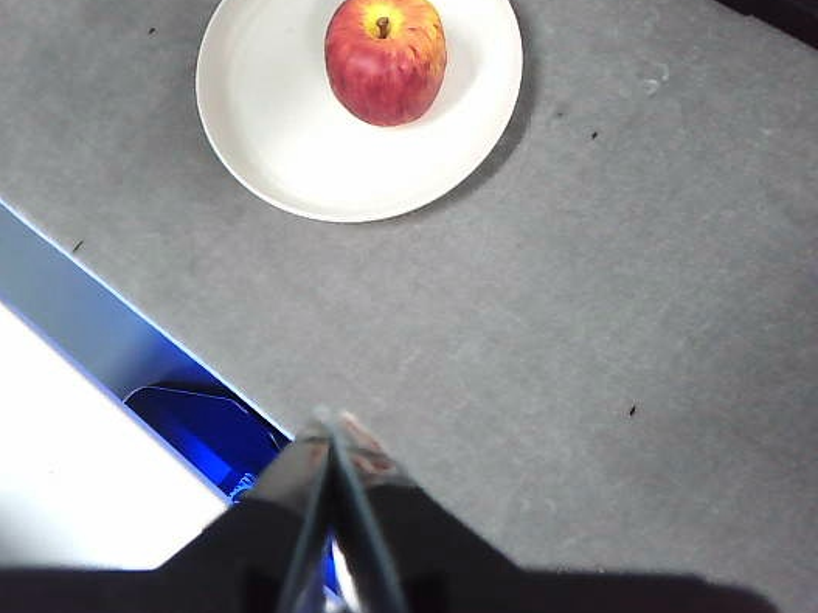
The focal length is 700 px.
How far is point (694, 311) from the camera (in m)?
0.393
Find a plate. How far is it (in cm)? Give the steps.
Pixel: (278, 128)
Edges: (196, 74), (520, 74)
Apparent size = 520 − 196 = 324 px
True size ≈ 20.5 cm
Depth = focal length × true size ÷ apparent size = 700 × 20.5 ÷ 324 = 44.3 cm
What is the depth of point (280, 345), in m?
0.420
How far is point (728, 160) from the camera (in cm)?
41.1
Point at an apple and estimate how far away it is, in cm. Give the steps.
Pixel: (385, 39)
Edges: (325, 57), (446, 57)
Apparent size = 446 − 325 = 121 px
True size ≈ 6.8 cm
Depth = focal length × true size ÷ apparent size = 700 × 6.8 ÷ 121 = 39.3 cm
